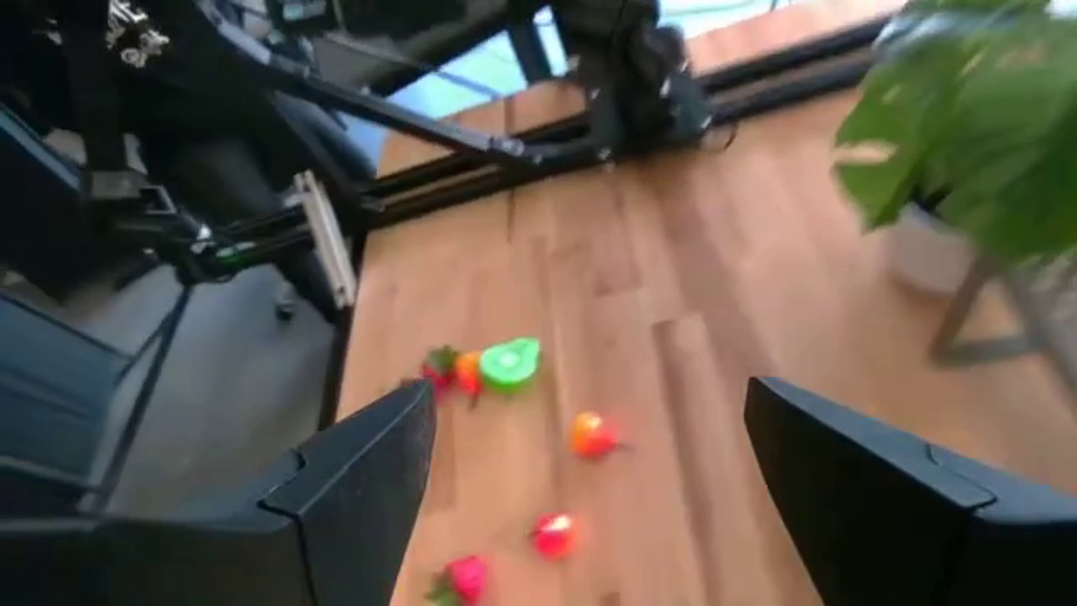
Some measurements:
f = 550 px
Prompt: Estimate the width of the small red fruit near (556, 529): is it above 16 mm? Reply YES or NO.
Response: YES

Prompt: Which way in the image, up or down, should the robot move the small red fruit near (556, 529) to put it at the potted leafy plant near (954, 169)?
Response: up

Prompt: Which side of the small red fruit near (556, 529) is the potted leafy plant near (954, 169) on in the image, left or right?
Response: right

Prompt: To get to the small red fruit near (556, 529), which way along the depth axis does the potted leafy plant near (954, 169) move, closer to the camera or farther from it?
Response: farther

